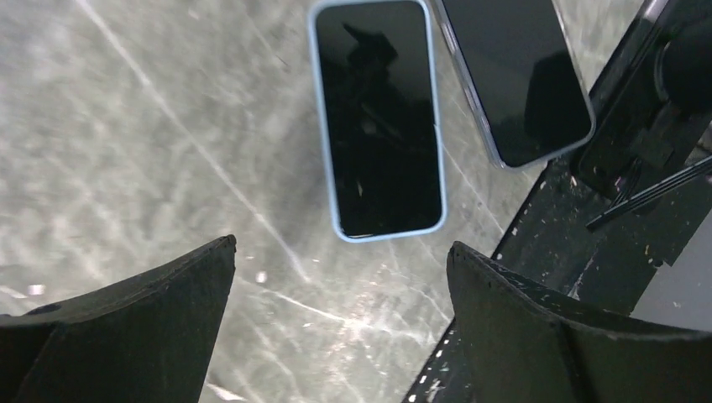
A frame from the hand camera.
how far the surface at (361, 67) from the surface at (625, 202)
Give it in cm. Approximately 21.0 centimeters.
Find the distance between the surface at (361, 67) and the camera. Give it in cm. 22.9 centimeters, roughly.
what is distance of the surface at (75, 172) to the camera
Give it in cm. Roughly 22.6 centimeters from the viewpoint.
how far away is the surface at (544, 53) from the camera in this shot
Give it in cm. Estimated at 23.6 centimeters.
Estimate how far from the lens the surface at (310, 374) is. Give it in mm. Looks like 256 millimeters.
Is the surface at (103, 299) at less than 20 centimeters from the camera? Yes
